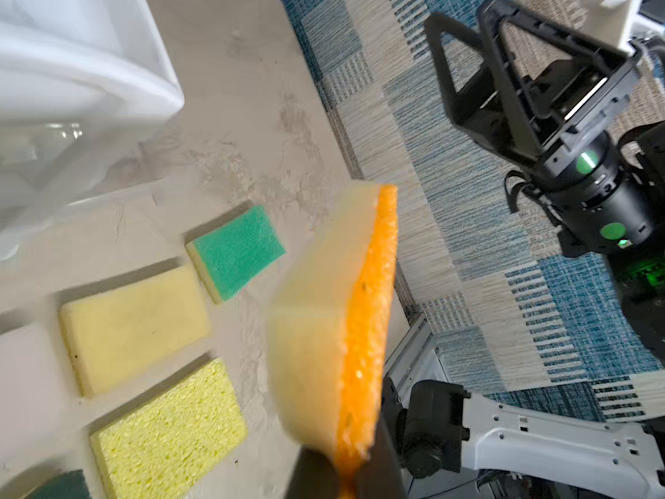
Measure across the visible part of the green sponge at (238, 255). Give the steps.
Physical span ≈ 6.6 cm
Endpoints: (222, 226), (251, 278)
Span in the image = √((251 - 222)² + (278 - 226)²) = 60 px
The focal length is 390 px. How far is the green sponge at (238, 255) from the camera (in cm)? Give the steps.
Depth = focal length · physical span / span in the image = 390 · 6.6 / 60 = 42.9 cm
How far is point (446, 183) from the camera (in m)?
0.761
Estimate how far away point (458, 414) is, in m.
0.459
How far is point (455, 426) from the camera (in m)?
0.443
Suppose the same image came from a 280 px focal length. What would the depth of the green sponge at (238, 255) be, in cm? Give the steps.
Depth = focal length · physical span / span in the image = 280 · 6.6 / 60 = 30.8 cm
